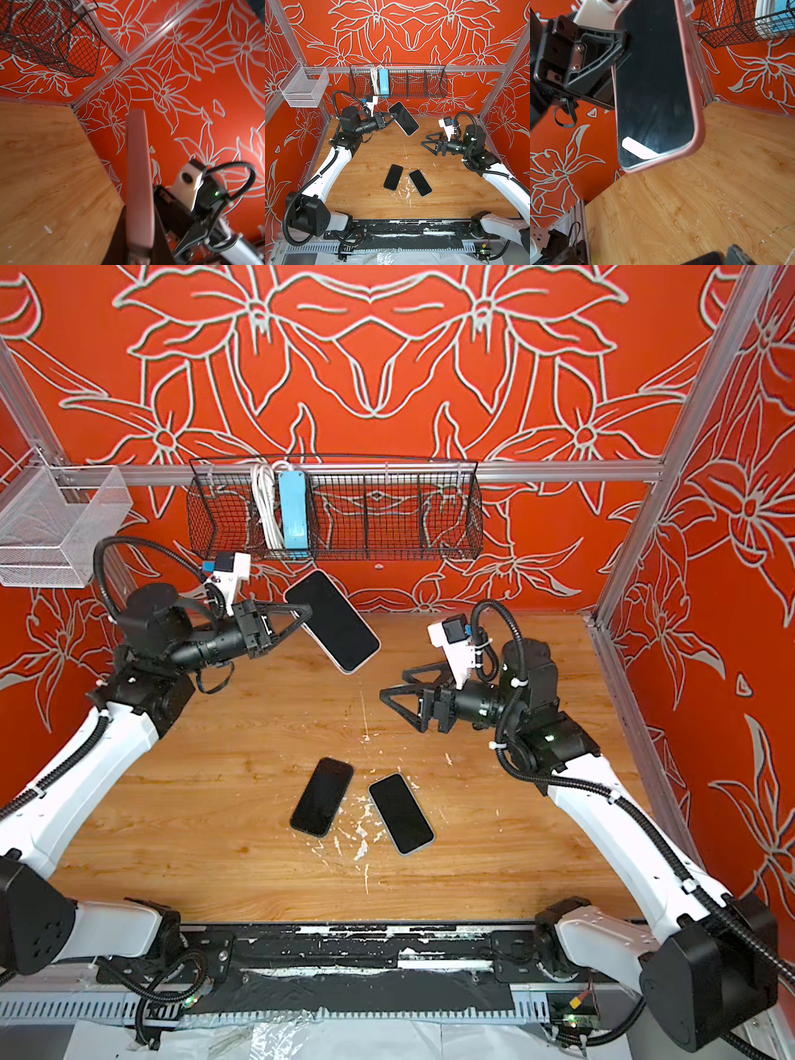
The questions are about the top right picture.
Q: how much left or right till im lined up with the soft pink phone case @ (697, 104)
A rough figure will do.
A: 3 cm to the right.
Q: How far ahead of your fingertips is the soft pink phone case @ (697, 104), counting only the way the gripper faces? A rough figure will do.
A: Roughly 4 cm.
